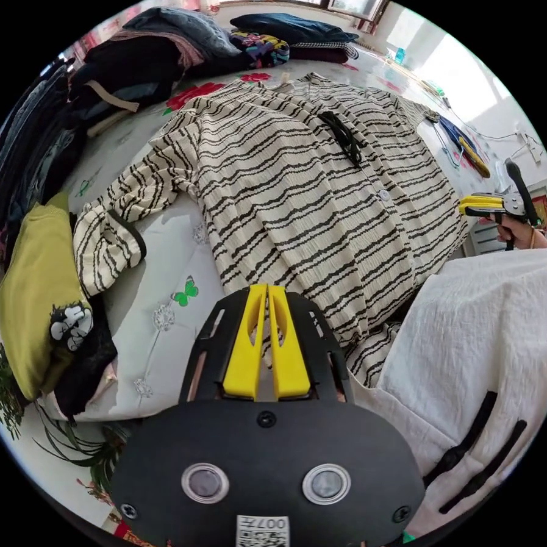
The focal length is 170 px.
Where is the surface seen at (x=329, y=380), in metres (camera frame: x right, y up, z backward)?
(0.023, -0.043, -0.060)

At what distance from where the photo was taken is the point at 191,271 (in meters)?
0.205

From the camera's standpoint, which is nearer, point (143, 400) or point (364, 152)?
point (143, 400)

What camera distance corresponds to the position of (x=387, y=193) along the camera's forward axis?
221 millimetres

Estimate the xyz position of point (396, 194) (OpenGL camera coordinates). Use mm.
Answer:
(202, 133, -226)

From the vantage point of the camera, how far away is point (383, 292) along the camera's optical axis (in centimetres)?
20.4

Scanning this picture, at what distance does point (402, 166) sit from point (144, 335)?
51.5 cm

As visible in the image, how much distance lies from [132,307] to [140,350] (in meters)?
0.063

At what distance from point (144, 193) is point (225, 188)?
5.52 inches

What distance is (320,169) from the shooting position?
21.6cm

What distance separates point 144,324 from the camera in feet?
0.621

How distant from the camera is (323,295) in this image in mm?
195

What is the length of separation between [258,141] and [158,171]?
0.167 metres

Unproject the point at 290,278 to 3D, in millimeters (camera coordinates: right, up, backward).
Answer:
(20, -5, -199)

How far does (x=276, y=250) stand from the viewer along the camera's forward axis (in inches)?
7.97

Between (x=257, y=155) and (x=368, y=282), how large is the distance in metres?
0.233

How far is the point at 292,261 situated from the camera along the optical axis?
200 millimetres

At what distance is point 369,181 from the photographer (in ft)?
0.726

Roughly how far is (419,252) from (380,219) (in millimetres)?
88
